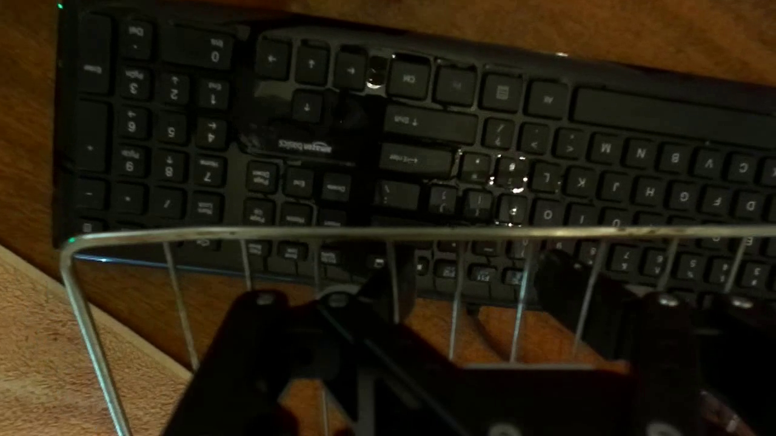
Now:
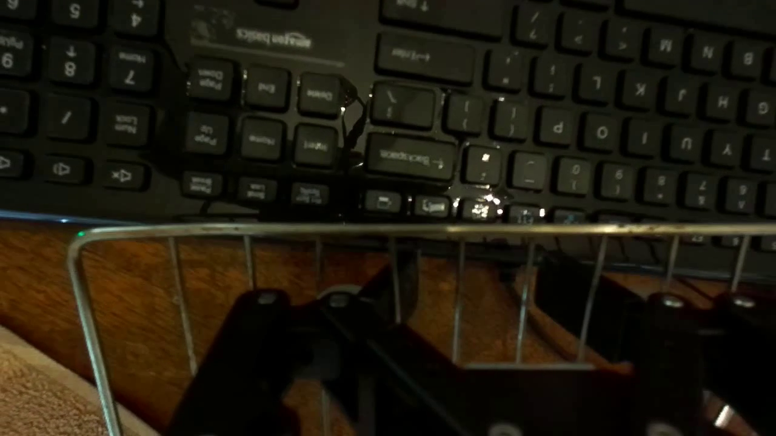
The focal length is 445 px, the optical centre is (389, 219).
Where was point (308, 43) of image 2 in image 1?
[329, 149]
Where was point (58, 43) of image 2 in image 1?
[161, 154]
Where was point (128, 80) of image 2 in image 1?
[206, 178]
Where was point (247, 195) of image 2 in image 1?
[284, 256]
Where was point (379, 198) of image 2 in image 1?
[376, 260]
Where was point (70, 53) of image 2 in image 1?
[169, 161]
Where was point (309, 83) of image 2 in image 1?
[329, 179]
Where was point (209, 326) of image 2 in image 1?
hidden
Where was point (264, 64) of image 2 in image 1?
[297, 165]
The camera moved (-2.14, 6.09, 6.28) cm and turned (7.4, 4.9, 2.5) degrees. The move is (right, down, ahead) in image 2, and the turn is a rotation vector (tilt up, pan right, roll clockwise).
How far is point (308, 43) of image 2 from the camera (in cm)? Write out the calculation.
Same point in image 1: (329, 149)
Lens distortion: small
With the camera's turn undone = (329, 149) rotated by (-7.4, -4.9, -2.5) degrees = (289, 210)
Parallax in y = 210 - 43 = 167 px
Pixels from centre = 210 - 219 = -9 px
Depth = (focal length * move down - pixels from centre * move ahead) / parallax = (445 * 6.09 - (-9) * 6.28) / 167 = (2710.05 - (-56.52)) / 167 = 2766.57 / 167 = 16.6 cm
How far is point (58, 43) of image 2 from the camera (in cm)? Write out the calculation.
Same point in image 1: (161, 154)
Lens distortion: small
With the camera's turn undone = (161, 154) rotated by (-7.4, -4.9, -2.5) degrees = (112, 221)
Parallax in y = 221 - 43 = 178 px
Pixels from centre = 221 - 219 = 2 px
Depth = (focal length * move down - pixels from centre * move ahead) / parallax = (445 * 6.09 - 2 * 6.28) / 178 = (2710.05 - 12.56) / 178 = 2697.49 / 178 = 15.2 cm
